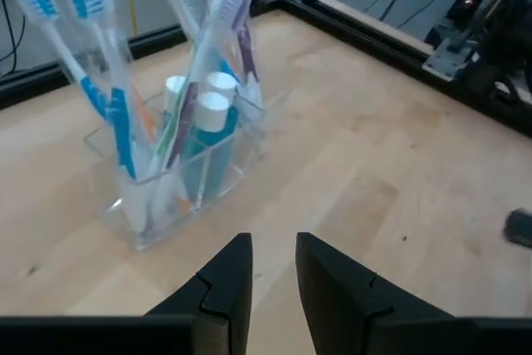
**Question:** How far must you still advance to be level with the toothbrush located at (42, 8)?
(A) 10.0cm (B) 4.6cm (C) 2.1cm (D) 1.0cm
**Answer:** (A)

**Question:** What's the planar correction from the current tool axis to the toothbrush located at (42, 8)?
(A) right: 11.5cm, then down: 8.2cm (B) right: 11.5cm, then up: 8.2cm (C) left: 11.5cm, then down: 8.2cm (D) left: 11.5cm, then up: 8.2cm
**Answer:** (D)

